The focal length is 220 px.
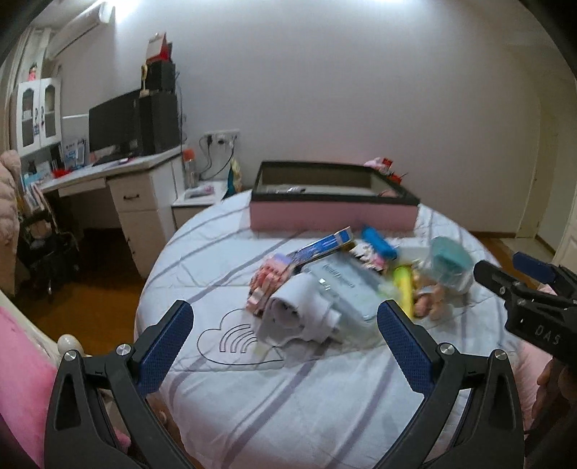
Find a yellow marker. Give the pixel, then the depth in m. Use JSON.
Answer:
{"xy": [404, 285], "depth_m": 0.200}

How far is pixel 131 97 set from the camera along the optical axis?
0.96 m

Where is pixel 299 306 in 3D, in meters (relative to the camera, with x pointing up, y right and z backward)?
(-0.047, 0.011, -0.147)

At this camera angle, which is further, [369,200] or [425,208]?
[425,208]

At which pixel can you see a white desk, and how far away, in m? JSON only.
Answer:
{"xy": [108, 180], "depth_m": 0.872}

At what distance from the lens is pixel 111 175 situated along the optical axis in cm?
86.7

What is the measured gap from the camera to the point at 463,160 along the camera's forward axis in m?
1.35

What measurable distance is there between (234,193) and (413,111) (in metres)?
1.38

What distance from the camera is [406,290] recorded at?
0.19 meters

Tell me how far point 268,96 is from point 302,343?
4.596ft

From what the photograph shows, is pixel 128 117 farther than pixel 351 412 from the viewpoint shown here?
Yes

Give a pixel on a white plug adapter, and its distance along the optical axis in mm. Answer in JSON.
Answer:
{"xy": [299, 318], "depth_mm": 157}

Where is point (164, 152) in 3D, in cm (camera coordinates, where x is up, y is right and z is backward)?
(47.4, -65.6, -104.9)

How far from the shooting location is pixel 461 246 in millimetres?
181

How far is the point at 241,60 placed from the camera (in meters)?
1.04

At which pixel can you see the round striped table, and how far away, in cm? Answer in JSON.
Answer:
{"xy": [224, 274], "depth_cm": 23.9}

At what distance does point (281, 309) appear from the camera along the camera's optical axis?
161 millimetres

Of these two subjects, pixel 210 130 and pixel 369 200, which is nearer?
pixel 369 200

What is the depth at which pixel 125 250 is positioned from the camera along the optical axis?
1.48m

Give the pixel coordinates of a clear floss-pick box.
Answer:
(343,285)

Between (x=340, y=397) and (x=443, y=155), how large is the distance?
190.9 centimetres

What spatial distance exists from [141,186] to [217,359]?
105.1 centimetres
